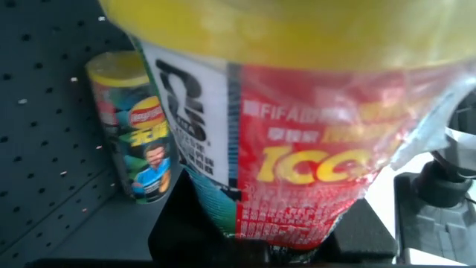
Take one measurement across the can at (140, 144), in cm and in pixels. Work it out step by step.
Real span ~ 19.4 cm
Opposite edges: (111, 52), (158, 199)
Apparent span = sqrt((158 - 111)**2 + (199 - 52)**2) = 154 px
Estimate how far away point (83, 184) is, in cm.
30.1
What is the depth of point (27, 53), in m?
0.201
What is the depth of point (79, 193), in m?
0.296
